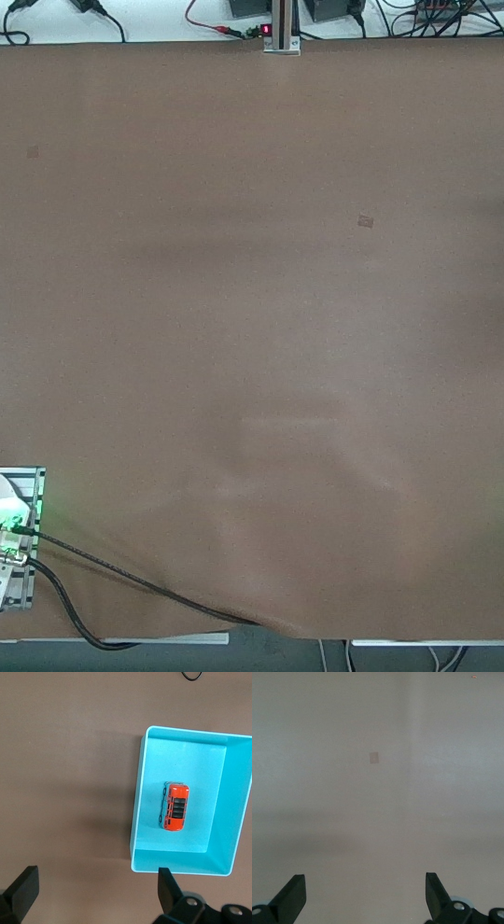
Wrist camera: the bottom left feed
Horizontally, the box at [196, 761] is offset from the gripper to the right.
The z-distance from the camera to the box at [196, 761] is 20.4 inches.
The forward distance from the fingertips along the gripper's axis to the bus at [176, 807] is 12.5 inches.
